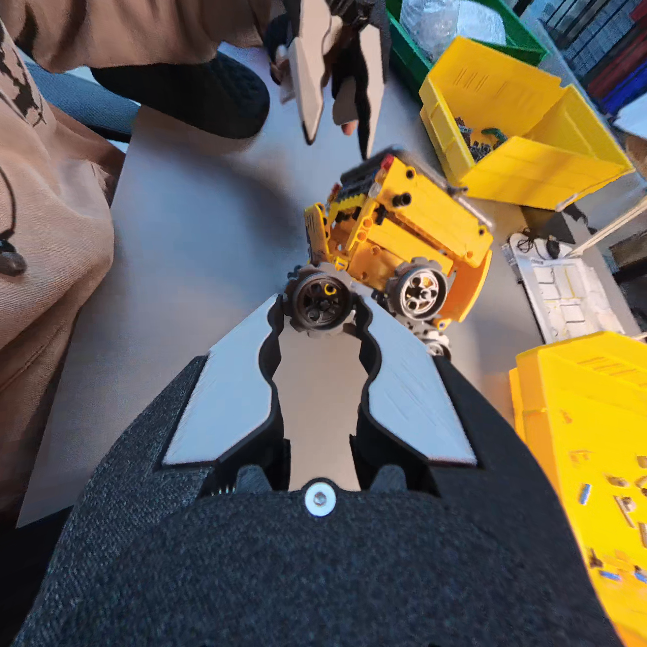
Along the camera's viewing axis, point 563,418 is 31.8 cm out.
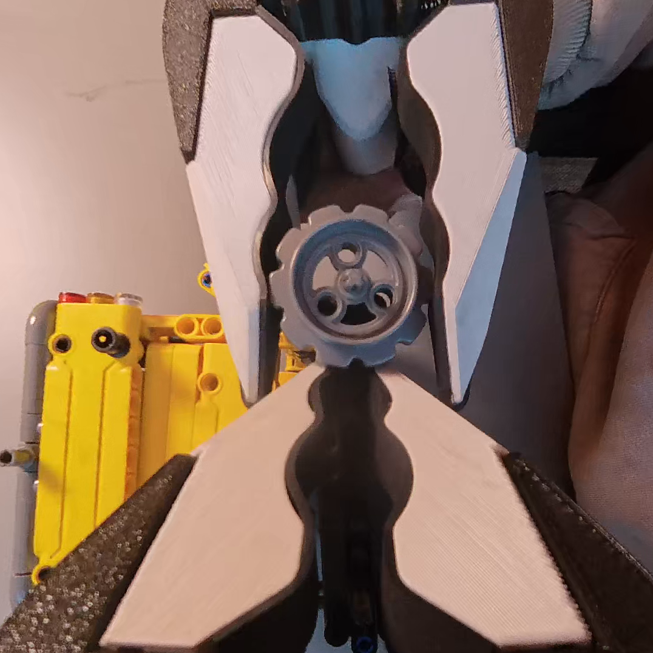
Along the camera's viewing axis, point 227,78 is 14.2 cm out.
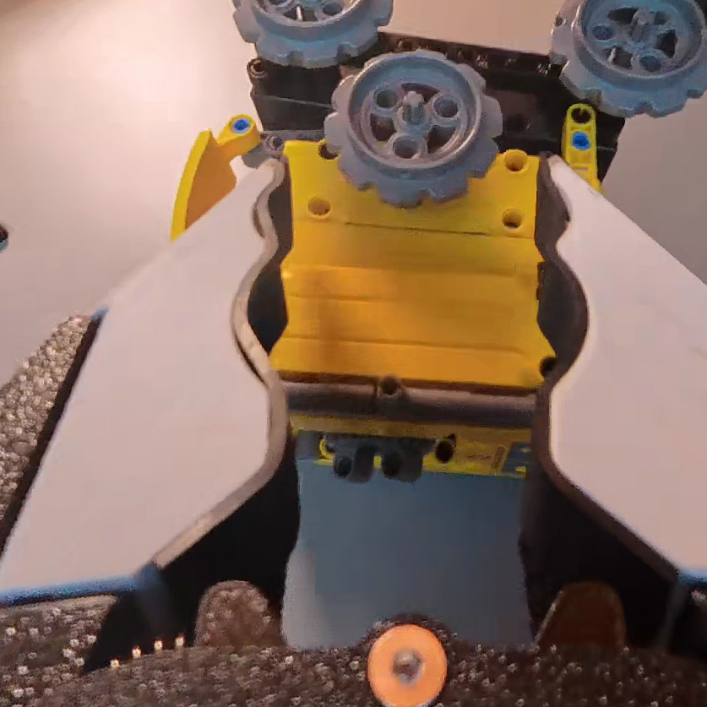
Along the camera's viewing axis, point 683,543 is 6.6 cm out.
